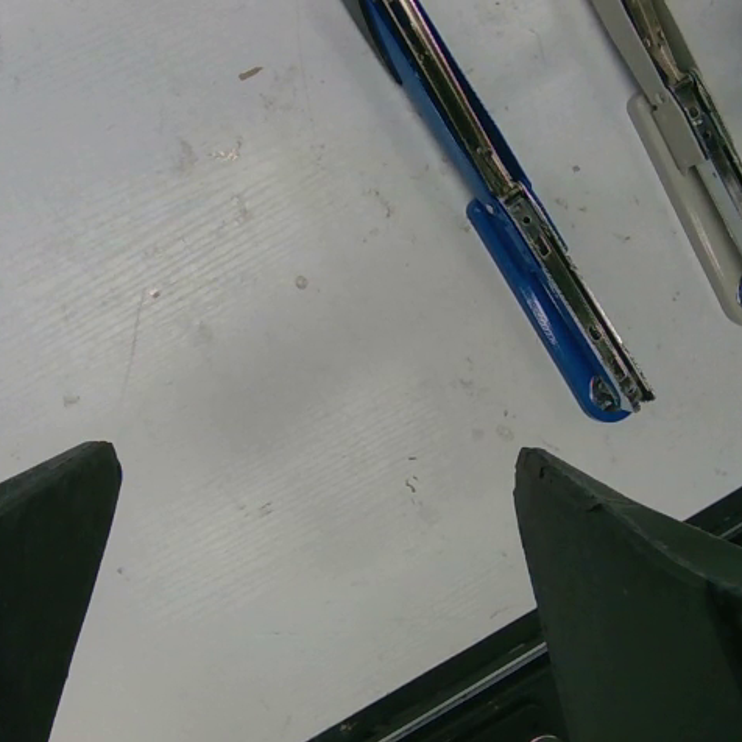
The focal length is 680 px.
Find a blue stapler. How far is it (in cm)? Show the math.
Position in the image: (508, 217)
Edge pixels: (469, 219), (528, 184)
Span in pixels = √((528 - 469)² + (219 - 184)²) = 69 px
Physical span ≈ 3.6 cm
Distance from the camera = focal length · physical span / span in pixels = 680 · 3.6 / 69 = 35.5 cm
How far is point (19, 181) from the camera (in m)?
0.339
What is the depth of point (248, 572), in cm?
38.3
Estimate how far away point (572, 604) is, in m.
0.113
